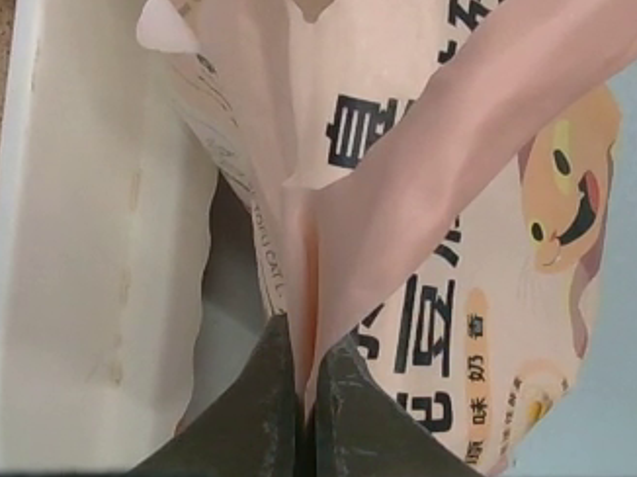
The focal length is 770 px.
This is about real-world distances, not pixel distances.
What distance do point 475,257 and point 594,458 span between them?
0.611 feet

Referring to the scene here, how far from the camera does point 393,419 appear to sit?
93 mm

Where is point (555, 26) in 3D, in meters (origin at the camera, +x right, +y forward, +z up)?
(0.035, 0.111, 0.031)

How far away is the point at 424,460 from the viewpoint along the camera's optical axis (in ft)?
0.26

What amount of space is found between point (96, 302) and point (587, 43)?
0.737ft

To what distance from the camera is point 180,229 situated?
0.30 meters

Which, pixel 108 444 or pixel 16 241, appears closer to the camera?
pixel 16 241

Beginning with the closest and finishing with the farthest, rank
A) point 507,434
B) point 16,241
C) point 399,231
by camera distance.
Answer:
point 399,231
point 507,434
point 16,241

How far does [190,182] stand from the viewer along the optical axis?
0.986 feet

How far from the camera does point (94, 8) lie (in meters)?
0.27

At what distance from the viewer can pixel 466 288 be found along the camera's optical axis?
0.21 metres

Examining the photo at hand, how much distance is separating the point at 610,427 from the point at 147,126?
0.810 ft

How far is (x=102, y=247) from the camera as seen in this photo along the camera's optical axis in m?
0.29

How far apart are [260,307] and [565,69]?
1.000 ft

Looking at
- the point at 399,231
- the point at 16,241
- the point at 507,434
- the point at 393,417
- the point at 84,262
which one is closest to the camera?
the point at 393,417

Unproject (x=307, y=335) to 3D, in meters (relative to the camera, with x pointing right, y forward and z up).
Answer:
(-0.002, 0.121, -0.015)

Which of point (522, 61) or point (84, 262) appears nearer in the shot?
point (522, 61)

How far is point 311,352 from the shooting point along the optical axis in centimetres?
11.6

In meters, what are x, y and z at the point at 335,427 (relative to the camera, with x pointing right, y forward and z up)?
(0.002, 0.089, -0.022)

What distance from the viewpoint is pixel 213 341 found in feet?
1.36

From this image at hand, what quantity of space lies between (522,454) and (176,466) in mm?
318

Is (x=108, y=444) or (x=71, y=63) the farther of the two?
(x=108, y=444)

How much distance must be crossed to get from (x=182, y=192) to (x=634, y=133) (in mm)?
208
